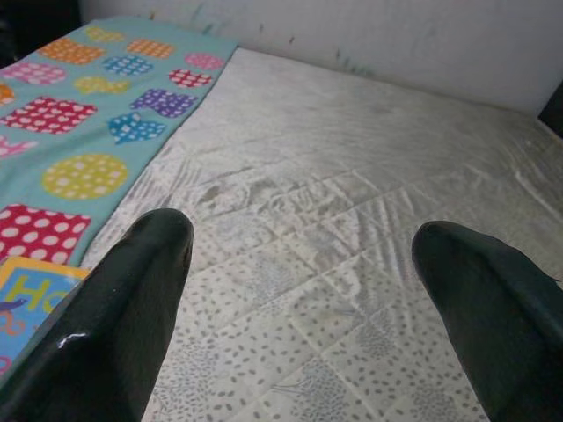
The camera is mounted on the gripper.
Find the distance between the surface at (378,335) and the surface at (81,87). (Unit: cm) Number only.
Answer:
89.9
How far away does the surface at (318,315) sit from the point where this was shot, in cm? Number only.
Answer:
52.7
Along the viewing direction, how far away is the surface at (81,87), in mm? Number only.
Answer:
897
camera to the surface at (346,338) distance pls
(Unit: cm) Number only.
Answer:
50.5
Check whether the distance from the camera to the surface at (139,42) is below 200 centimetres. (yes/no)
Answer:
Yes
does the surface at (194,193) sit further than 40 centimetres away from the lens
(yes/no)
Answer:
Yes
